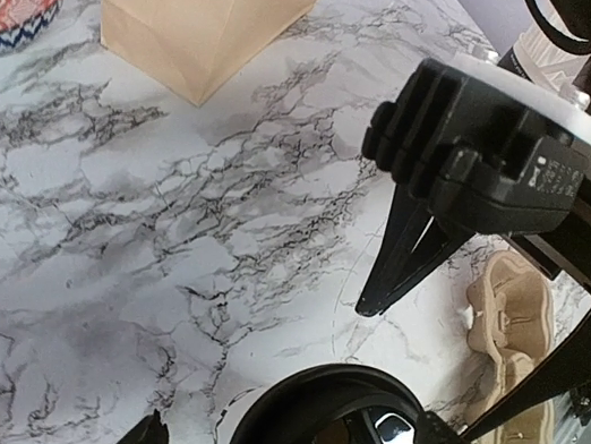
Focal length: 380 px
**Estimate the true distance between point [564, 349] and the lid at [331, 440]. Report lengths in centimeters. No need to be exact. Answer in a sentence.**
The distance from point [564, 349] to the lid at [331, 440] is 8 cm.

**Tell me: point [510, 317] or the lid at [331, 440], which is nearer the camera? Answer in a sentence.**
For point [510, 317] versus the lid at [331, 440], closer to the camera is the lid at [331, 440].

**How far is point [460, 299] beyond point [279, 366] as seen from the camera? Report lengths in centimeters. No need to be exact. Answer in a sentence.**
From the camera, point [460, 299] is more distant than point [279, 366] by 8 cm.

